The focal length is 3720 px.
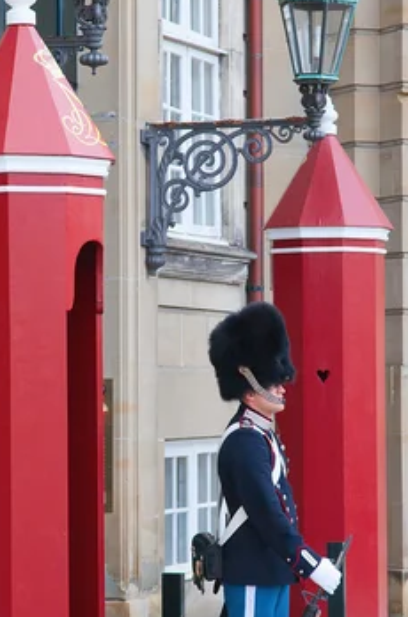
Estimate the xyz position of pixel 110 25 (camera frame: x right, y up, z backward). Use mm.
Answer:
(-504, 1532, -20132)

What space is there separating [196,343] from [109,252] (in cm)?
268

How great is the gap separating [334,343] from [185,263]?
7.79 feet

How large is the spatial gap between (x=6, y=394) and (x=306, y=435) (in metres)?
6.45

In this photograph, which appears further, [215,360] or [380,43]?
[380,43]

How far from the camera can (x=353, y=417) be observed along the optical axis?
20068 mm

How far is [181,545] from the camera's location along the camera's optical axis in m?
22.6

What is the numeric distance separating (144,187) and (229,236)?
353 centimetres

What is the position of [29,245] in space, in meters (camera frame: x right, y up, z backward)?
(-0.65, 0.23, -13.73)

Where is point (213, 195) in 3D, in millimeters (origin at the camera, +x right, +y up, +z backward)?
(62, 718, -23704)

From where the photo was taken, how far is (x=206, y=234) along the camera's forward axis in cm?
2333

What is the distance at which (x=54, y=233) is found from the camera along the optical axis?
13.8m

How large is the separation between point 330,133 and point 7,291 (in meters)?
6.67

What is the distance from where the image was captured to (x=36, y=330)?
45.2ft

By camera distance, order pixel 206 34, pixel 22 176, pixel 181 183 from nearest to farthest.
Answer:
pixel 22 176
pixel 181 183
pixel 206 34

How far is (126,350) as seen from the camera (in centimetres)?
2000

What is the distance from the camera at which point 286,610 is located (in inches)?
555

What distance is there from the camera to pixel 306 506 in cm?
1998

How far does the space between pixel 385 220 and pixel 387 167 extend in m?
4.37

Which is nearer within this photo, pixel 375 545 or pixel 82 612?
pixel 82 612

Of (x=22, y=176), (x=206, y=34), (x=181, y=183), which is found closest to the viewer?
(x=22, y=176)

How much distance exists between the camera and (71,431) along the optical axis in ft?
48.0
